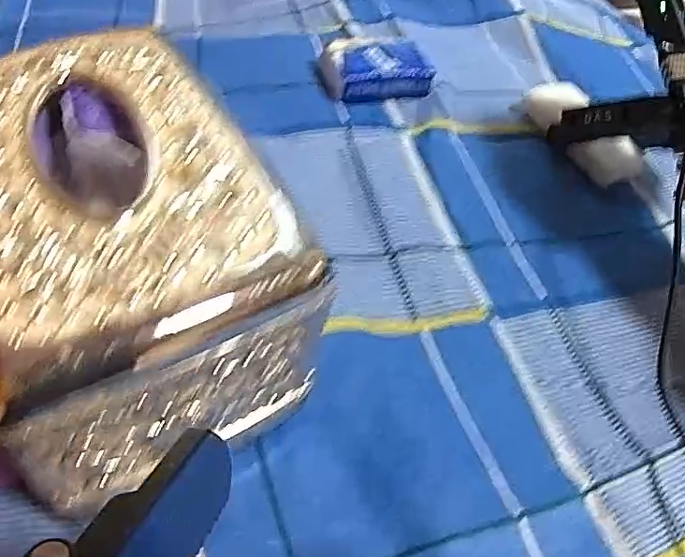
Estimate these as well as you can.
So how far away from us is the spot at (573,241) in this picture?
That's 14.0 in.
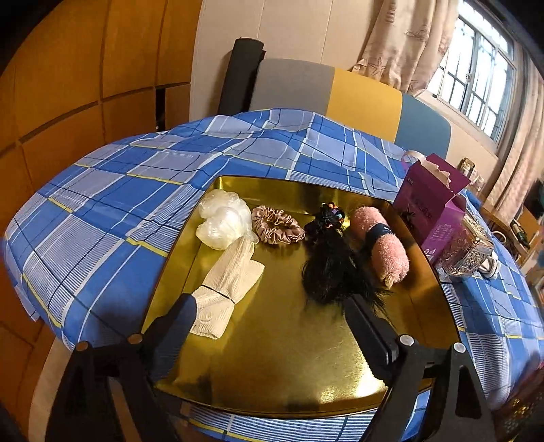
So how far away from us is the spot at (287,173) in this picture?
That's 16.8 in.
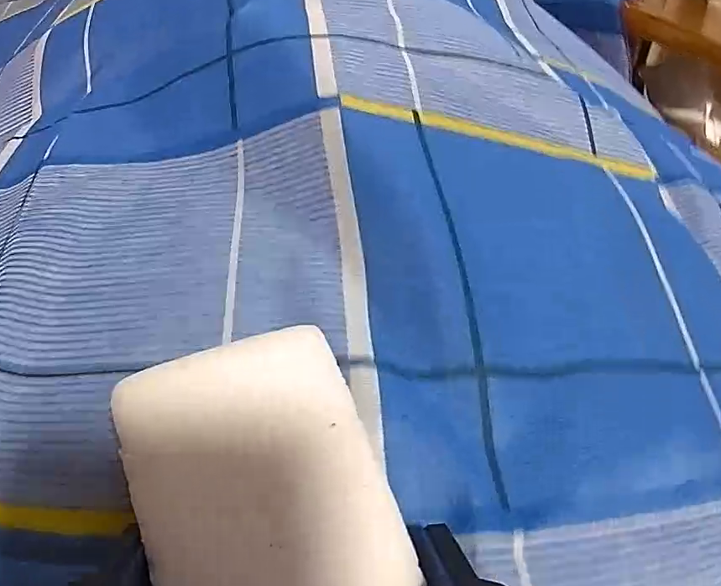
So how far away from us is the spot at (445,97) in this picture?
That's 8.5 in.
